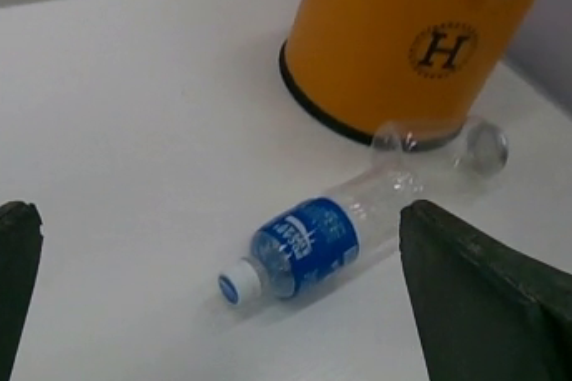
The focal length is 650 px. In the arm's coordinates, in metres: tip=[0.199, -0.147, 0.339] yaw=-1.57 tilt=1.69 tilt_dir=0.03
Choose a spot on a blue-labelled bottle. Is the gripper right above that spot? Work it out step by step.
Blue-labelled bottle: pixel (350, 223)
Where the gripper would land: below the picture
Gap right in the picture ≈ 0.150 m
Gap up in the picture ≈ 0.240 m
Picture right, in the arm's axes = (cos(yaw), sin(yaw)) = (cos(-1.57), sin(-1.57)) = (0.001, -1.000)
Picture up, in the arm's axes = (-sin(yaw), cos(yaw)) = (1.000, 0.001)
Move = gap right × picture right + gap up × picture up = 0.150 × (0.001, -1.000) + 0.240 × (1.000, 0.001) = (0.240, -0.150) m
Target = tip + move = (0.199, -0.147) + (0.240, -0.150) = (0.439, -0.297) m
Length of the move = √(0.240² + (-0.150)²) = 0.283 m
Lined up (within 0.02 m)? 0.283 ≥ 0.02, so no
